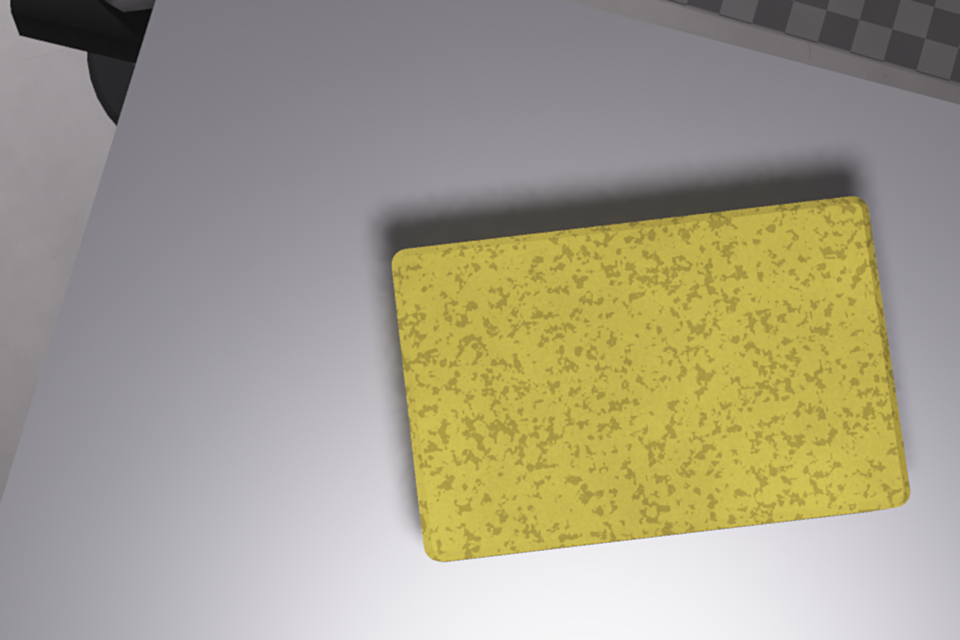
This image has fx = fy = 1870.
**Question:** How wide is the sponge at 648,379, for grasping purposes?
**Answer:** About 2.8in.

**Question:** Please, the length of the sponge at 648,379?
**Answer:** About 4.3in.

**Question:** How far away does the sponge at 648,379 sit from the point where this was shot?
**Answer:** About 16.5in.

